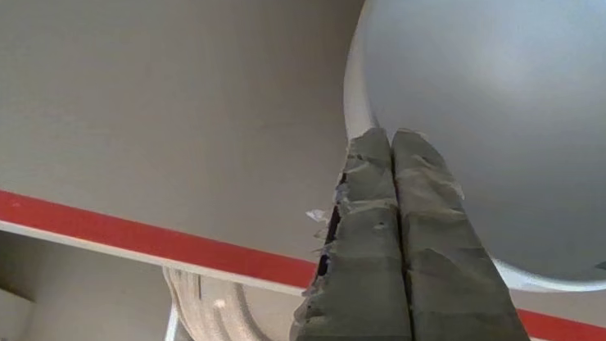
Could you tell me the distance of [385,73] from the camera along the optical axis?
175mm

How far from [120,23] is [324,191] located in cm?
9.4

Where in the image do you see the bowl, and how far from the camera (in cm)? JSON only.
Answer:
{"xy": [541, 100], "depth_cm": 18.6}

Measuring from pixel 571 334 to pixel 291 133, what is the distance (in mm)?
133

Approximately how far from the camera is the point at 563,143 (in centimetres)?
18.0

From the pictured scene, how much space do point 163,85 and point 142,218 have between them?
0.05m

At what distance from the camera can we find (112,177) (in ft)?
0.59

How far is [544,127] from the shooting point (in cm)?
18.4

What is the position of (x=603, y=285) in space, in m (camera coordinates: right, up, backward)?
(0.079, -0.030, -0.133)

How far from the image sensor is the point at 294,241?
187mm

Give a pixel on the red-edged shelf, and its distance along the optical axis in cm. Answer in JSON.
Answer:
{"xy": [67, 224], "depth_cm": 17.4}

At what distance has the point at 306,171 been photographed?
0.19 m

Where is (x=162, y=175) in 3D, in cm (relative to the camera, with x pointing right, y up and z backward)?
(-4.7, -0.2, -18.3)

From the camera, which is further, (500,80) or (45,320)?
(45,320)

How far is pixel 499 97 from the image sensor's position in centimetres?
18.9

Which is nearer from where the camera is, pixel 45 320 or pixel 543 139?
pixel 543 139

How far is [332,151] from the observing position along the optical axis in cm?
19.8

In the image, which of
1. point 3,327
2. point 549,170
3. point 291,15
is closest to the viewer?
point 549,170

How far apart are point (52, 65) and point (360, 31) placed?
0.351 feet
